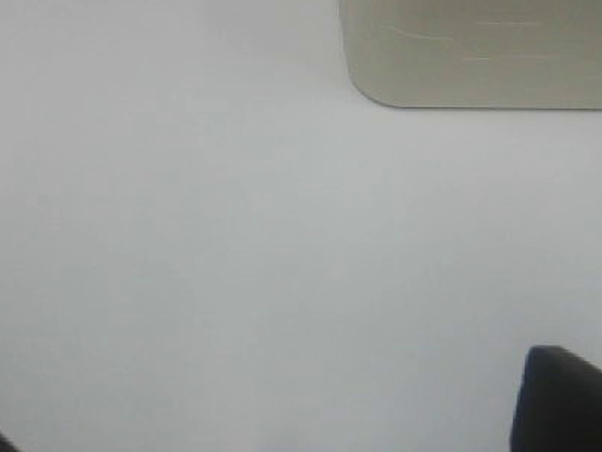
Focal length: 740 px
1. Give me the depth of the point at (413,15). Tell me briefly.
Roughly 36.0 cm from the viewpoint.
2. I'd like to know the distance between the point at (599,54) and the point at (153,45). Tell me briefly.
About 25.0 cm.
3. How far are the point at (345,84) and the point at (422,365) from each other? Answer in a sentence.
The distance is about 17.7 cm.
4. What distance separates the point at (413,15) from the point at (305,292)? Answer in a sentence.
I'd say 14.4 cm.
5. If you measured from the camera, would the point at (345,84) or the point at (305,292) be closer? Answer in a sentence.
I'd say the point at (305,292).
